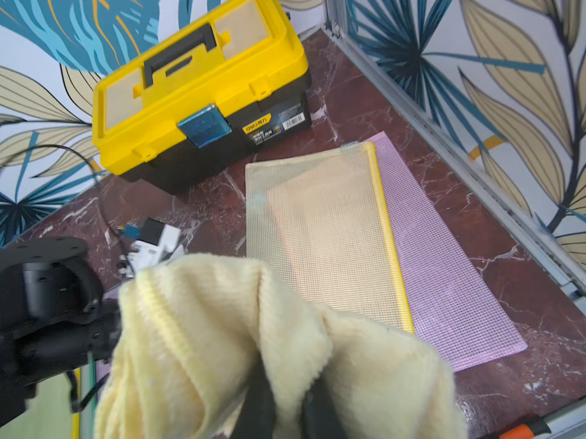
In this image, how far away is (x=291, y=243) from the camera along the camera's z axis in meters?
0.428

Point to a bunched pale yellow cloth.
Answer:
[229,333]

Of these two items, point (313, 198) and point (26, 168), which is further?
point (26, 168)

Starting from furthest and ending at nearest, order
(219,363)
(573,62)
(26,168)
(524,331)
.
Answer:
(26,168), (524,331), (573,62), (219,363)

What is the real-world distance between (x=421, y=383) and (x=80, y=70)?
670 mm

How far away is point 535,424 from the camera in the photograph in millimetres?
282

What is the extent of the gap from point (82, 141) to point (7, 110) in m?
0.121

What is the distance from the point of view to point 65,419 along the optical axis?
0.431 m

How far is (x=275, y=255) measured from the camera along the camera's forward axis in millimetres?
429

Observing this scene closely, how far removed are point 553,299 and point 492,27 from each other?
1.038 ft

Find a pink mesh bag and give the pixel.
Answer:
(453, 284)

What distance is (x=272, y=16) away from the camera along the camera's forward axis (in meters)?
0.346

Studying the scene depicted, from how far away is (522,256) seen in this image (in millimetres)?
339

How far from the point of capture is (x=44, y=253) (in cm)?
21.2

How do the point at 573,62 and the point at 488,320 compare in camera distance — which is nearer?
the point at 573,62

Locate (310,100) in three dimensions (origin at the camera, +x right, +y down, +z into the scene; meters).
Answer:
(0.035, -0.231, 0.512)

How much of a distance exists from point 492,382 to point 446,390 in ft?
1.037

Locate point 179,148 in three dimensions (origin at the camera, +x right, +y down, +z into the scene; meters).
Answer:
(-0.190, -0.111, 0.404)

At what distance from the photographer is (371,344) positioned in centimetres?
8.7
